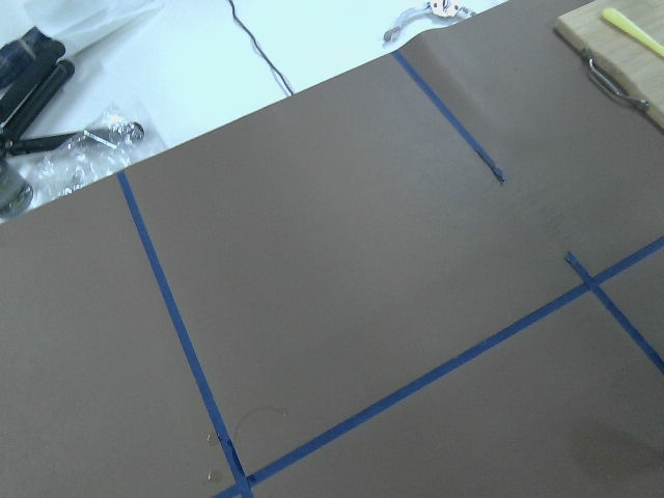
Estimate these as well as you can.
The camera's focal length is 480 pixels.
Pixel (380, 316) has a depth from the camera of fifty-one centimetres.
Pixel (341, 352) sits forty-nine centimetres from the camera.
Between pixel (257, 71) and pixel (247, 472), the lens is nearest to pixel (247, 472).
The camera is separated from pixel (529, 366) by forty-seven centimetres.
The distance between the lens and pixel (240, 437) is forty-six centimetres.
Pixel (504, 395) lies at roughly forty-six centimetres from the camera.
